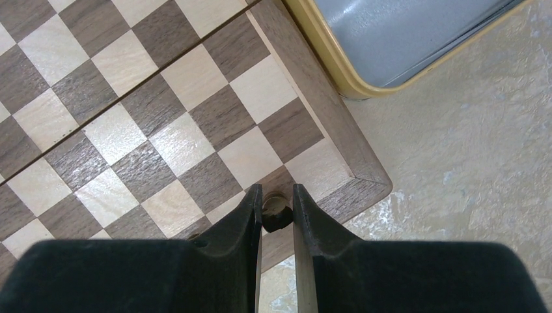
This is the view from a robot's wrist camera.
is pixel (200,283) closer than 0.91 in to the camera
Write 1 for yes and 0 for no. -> 0
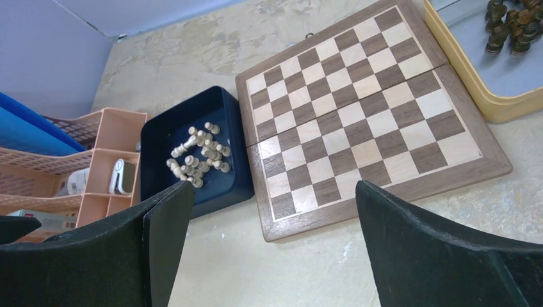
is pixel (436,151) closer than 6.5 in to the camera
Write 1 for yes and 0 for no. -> 0
